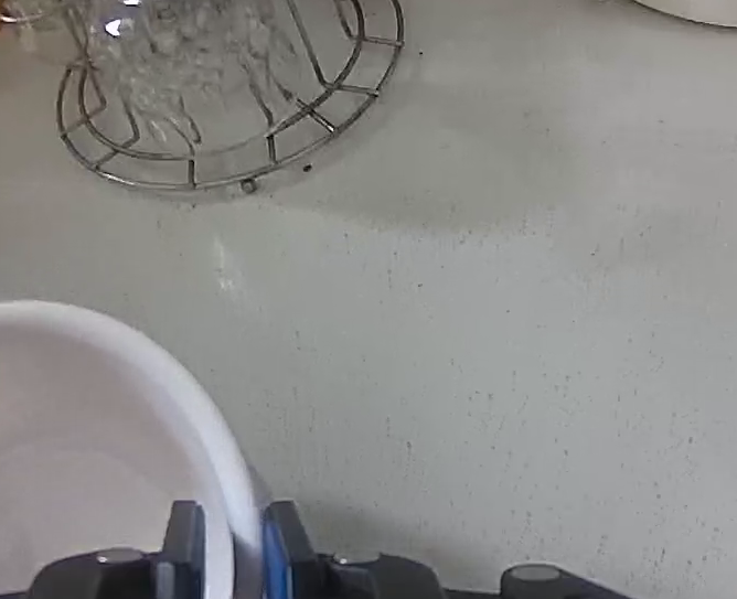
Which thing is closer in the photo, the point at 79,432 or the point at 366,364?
the point at 79,432

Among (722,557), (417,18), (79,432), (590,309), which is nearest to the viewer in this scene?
(79,432)

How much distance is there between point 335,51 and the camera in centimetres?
36.4

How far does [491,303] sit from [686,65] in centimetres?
15.0

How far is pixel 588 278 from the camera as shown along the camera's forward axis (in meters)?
0.28

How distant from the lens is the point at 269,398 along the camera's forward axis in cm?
27.9

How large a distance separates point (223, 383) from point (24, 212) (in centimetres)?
14.3

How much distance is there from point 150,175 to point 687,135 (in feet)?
0.76

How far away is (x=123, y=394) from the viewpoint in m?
0.16

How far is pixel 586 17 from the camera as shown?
1.165 ft

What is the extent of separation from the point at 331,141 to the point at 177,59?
87 millimetres

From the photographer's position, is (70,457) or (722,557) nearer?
(70,457)

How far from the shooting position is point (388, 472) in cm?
25.8

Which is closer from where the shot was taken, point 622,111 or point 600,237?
point 600,237

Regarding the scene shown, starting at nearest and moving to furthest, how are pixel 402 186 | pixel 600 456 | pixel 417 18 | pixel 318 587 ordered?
1. pixel 318 587
2. pixel 600 456
3. pixel 402 186
4. pixel 417 18

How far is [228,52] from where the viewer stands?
10.65 inches

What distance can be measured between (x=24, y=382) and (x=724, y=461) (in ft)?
0.68

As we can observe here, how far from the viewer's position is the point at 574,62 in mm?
341

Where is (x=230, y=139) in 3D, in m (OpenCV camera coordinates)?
(-0.059, -0.070, 0.345)

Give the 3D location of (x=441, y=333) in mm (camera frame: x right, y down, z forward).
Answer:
(26, 12, 282)

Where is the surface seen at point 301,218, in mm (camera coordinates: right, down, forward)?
(-26, -32, 320)

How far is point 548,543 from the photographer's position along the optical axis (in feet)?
0.78

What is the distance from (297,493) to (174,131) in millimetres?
180
